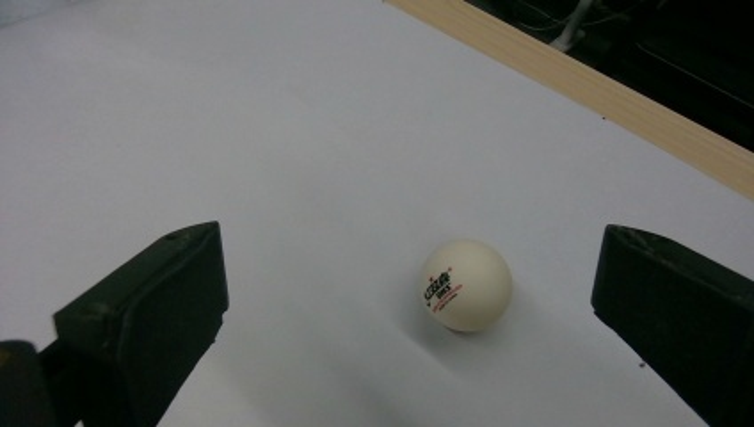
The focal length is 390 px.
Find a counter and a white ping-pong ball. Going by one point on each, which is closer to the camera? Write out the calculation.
Counter: at (569, 80), depth: about 33.2 cm
White ping-pong ball: at (465, 287), depth: about 15.2 cm
Compare the depths: 15.2 < 33.2
Closer: white ping-pong ball
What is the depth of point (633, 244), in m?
0.079
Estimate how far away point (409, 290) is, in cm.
18.6
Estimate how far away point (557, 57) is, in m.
0.348
